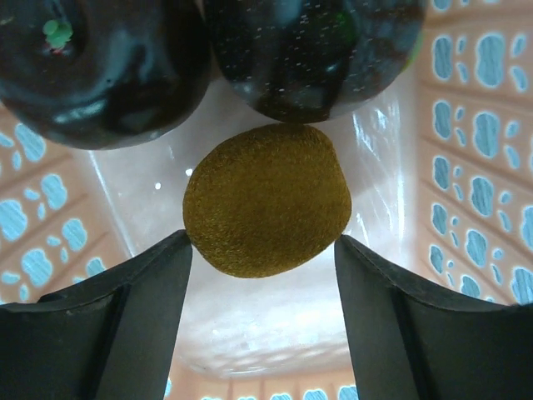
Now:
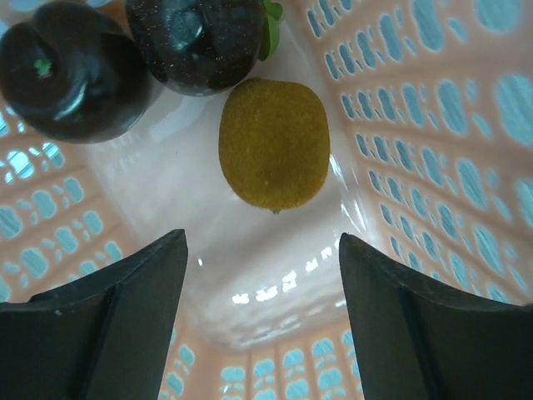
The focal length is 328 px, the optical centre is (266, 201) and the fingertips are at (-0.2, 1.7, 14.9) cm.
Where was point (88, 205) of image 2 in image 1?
[72, 212]
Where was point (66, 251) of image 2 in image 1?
[37, 281]
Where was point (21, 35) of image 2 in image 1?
out of view
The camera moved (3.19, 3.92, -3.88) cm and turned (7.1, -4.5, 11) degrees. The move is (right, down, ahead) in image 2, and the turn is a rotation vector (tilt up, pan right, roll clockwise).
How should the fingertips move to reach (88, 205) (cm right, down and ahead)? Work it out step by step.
In image 1: (72, 212)
Lens distortion: small
Corrected for the turn = (72, 212) rotated by (-7.1, 4.5, -11) degrees = (111, 285)
Disparity in y = 285 - 205 = 80 px
Pixels from centre = 285 - 201 = 84 px
Depth = (focal length * move down - pixels from centre * move ahead) / disparity = (328 * 3.92 - 84 * (-3.88)) / 80 = (1285.76 - (-325.92)) / 80 = 1611.68 / 80 = 20.1 cm
Right of the camera = (x - centre x) * depth / focal length = (88 - 266) * 20.1 / 328 = -10.9 cm
Down from the camera = (y - centre y) * depth / focal length = (205 - 201) * 20.1 / 328 = 0.2 cm
From the fingertips = (right, down, depth) - fingertips = (-10.9, 0.2, 20.1) - (-0.2, 1.7, 14.9) = (-10.7, -1.5, 5.2) cm
Would the fingertips close on that exact spot? no
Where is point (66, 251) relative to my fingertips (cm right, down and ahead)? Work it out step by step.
In image 1: (37, 281)
Lens distortion: small
Corrected for the turn = (37, 281) rotated by (-7.1, 4.5, -11) degrees = (87, 361)
Disparity in y = 361 - 251 = 110 px
Pixels from centre = 361 - 201 = 160 px
Depth = (focal length * move down - pixels from centre * move ahead) / disparity = (328 * 3.92 - 160 * (-3.88)) / 110 = (1285.76 - (-620.8)) / 110 = 1906.56 / 110 = 17.3 cm
Right of the camera: about -10.7 cm
Down from the camera: about 2.7 cm
From the fingertips = (right, down, depth) - fingertips = (-10.7, 2.7, 17.3) - (-0.2, 1.7, 14.9) = (-10.5, 1.0, 2.4) cm
Would the fingertips close on that exact spot? no
